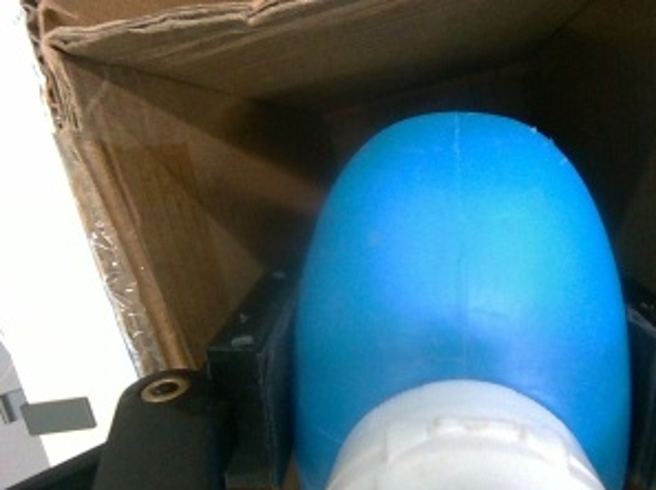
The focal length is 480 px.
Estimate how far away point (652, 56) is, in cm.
9.3
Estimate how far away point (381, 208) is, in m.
0.078
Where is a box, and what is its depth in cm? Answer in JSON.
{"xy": [217, 98], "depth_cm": 11.1}
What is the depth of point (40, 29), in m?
0.064
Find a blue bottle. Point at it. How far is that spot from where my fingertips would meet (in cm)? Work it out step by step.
Where the fingertips would meet: at (436, 298), depth: about 11.4 cm
Blue bottle: at (462, 283), depth: about 7.1 cm
Ahead = object depth - fingertip depth = 7.1 - 11.4 = -4.3 cm
Right of the fingertips: about 0.0 cm
Down from the fingertips: about -0.5 cm
Total distance = sqrt(ahead^2 + right^2 + down^2) = sqrt((-4.3)^2 + 0.0^2 + (-0.5)^2) = 4.3 cm
